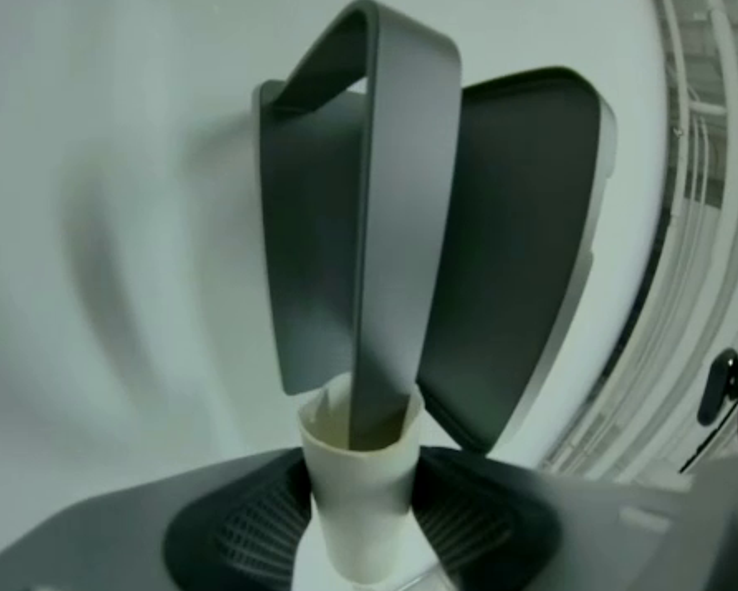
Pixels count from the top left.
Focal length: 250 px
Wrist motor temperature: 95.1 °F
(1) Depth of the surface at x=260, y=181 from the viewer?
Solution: 9.1 centimetres
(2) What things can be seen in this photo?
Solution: gripper fingers, hollow white tube, curved grey strip, dark grey panels, white surface, pipes
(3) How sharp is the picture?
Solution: somewhat soft and blurry
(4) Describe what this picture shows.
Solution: A gripper with dark ribbed fingers holds a hollow white tube around the end of a curved grey strip, with dark grey panels and a pale surface behind it.
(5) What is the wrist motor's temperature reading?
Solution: The wrist motor temperature reads 95.1 °F.
